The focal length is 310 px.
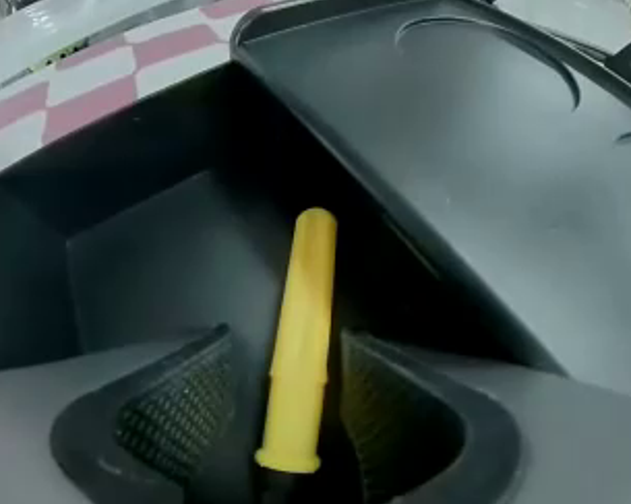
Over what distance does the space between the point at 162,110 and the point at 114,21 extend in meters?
0.901

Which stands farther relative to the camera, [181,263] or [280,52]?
[181,263]

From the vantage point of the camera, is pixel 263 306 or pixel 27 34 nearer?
pixel 263 306

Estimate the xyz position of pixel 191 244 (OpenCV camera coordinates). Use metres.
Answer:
(-0.059, -0.002, 0.143)

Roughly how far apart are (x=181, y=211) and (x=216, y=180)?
0.025 meters

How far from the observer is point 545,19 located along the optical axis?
7.368 feet

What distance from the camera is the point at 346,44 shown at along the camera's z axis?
111 millimetres

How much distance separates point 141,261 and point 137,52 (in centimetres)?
24.5

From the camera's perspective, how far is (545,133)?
9.1cm

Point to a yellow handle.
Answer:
[296, 339]

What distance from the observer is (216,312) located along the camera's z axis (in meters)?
0.130

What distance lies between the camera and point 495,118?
0.093 meters

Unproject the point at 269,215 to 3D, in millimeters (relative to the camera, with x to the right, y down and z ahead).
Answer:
(-22, -17, 151)

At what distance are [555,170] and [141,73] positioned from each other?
0.301 meters

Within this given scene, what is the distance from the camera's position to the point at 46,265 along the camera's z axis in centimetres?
11.6

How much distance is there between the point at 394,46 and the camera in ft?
0.362

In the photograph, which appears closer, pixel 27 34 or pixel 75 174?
pixel 75 174

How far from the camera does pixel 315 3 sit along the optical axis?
0.368ft
